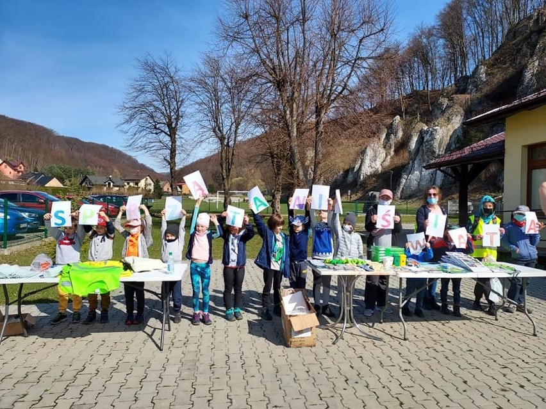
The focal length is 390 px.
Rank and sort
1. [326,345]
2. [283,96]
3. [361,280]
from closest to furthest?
[326,345], [361,280], [283,96]

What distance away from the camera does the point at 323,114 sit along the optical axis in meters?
14.0

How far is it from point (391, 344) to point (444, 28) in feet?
222

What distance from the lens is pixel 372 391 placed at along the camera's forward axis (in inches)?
147

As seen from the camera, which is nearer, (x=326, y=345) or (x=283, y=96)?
(x=326, y=345)

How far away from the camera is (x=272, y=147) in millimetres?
15789

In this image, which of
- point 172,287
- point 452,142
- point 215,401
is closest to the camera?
point 215,401

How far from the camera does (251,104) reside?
14953 mm

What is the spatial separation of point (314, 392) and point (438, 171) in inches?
1744

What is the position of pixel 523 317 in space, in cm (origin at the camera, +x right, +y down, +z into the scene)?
(386, 174, 605)

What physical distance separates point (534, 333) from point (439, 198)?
2.22m

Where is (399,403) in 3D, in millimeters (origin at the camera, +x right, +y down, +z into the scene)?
(1130, 1779, 3506)

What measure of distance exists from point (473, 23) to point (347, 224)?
65.5 m

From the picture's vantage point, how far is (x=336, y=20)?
13602 millimetres

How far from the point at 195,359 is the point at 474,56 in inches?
2658

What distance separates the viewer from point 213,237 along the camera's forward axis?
5.81 meters

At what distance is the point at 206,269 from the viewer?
555 cm

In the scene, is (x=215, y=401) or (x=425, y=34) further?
(x=425, y=34)

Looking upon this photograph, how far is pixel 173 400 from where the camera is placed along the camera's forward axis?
11.6 ft

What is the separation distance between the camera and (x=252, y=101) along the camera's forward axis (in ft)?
48.7

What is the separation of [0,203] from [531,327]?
47.6 feet

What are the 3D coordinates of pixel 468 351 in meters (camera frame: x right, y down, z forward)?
(2.36, 1.77, 4.73)

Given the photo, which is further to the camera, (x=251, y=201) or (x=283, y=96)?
(x=283, y=96)
